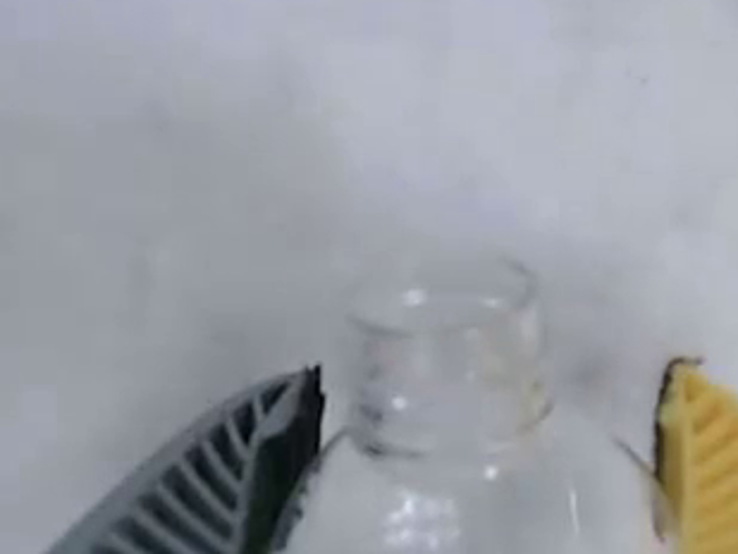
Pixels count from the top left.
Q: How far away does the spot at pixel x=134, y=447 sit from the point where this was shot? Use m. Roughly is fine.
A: Measured from the camera, the spot at pixel x=134, y=447 is 0.15 m away.
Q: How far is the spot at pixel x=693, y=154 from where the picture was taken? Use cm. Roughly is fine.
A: The range from the camera to the spot at pixel x=693, y=154 is 13 cm.
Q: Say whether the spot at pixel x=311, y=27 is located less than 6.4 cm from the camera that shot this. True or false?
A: False
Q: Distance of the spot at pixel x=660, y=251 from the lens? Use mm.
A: The camera sees the spot at pixel x=660, y=251 at a depth of 138 mm.
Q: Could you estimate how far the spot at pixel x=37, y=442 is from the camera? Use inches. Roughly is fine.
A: In camera coordinates, the spot at pixel x=37, y=442 has a depth of 6 in.
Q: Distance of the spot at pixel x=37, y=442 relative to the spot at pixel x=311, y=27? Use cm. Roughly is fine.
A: The direct distance between the spot at pixel x=311, y=27 and the spot at pixel x=37, y=442 works out to 7 cm.
